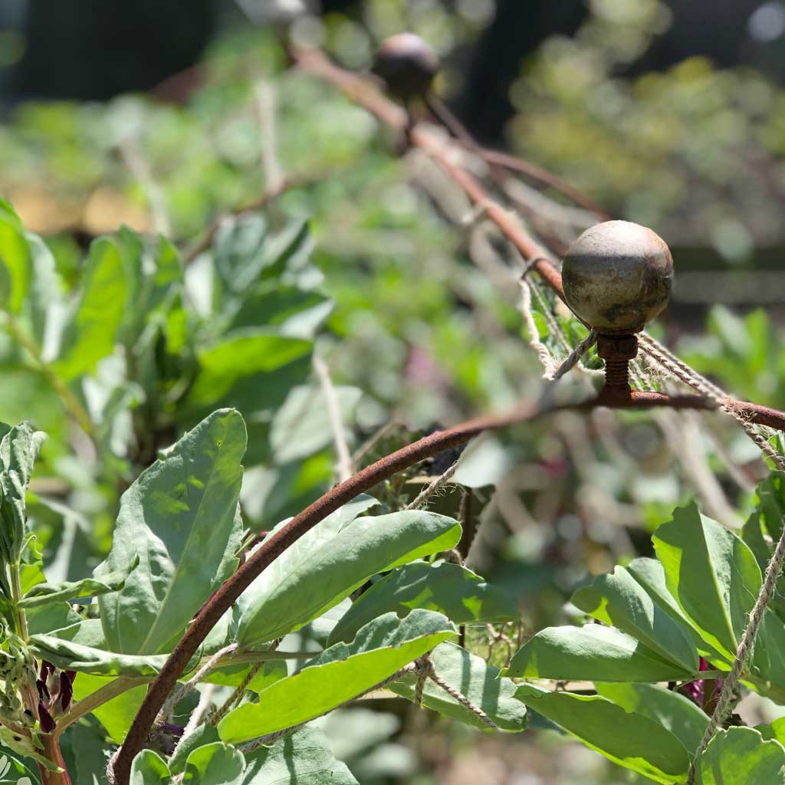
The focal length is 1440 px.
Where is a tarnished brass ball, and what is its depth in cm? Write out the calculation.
Location: (617, 276)
Edges: (594, 328), (640, 225)
Span in the image = sqrt((640 - 594)^2 + (328 - 225)^2) = 113 px
Real span: about 3.5 cm
Depth = focal length * real span / span in the image = 1440 * 3.5 / 113 = 44.6 cm
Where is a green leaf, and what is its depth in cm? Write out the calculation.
Location: (176, 536)
Edges: (127, 651), (228, 412)
Span in the image = sqrt((228 - 127)^2 + (651 - 412)^2) = 259 px
Real span: about 8.3 cm
Depth = focal length * real span / span in the image = 1440 * 8.3 / 259 = 46.1 cm
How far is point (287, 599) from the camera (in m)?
0.458
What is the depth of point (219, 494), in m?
0.459
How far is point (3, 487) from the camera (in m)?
0.434
